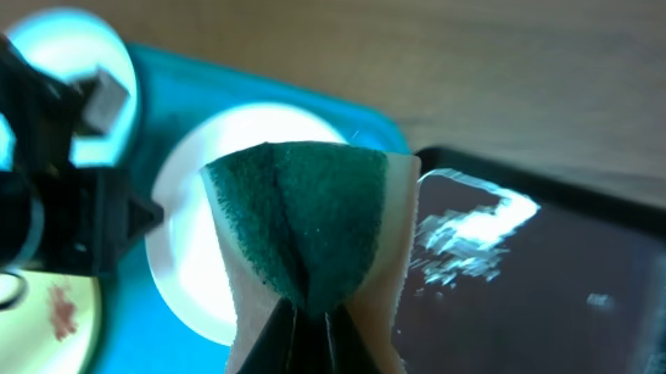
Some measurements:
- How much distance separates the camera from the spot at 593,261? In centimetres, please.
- About 26.6 cm.
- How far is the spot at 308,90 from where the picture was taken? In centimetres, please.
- About 32.9 cm.
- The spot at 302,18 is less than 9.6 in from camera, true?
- No.
